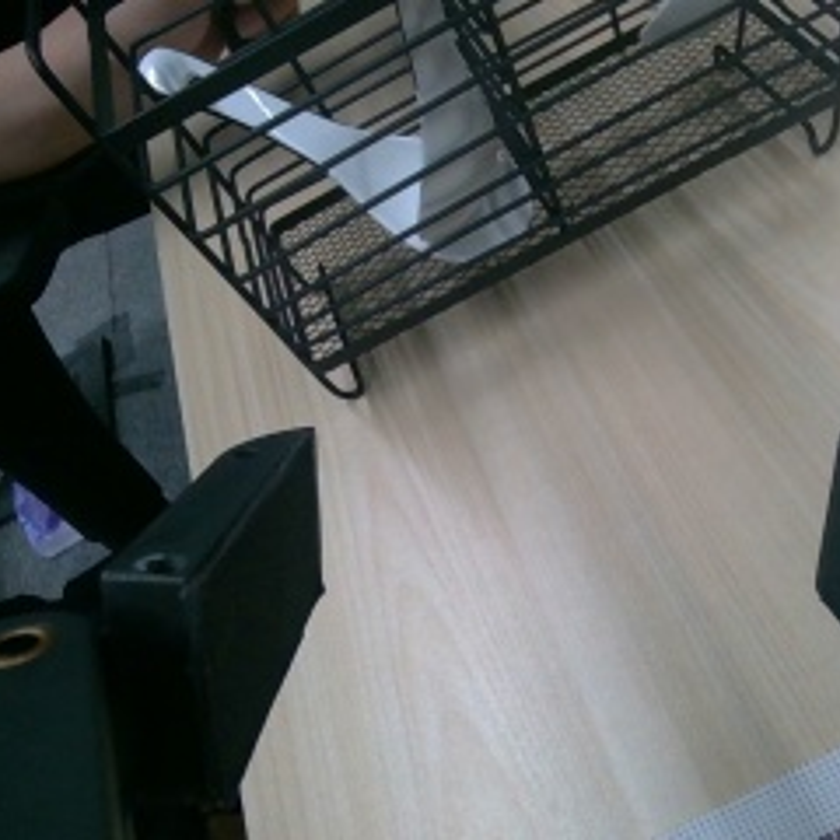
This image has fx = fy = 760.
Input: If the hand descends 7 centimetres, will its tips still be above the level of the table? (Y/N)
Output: Y.
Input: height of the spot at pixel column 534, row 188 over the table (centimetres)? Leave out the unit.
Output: 4.9
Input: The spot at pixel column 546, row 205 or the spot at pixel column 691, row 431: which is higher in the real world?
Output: spot at pixel column 546, row 205
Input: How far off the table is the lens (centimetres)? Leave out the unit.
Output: 21.2
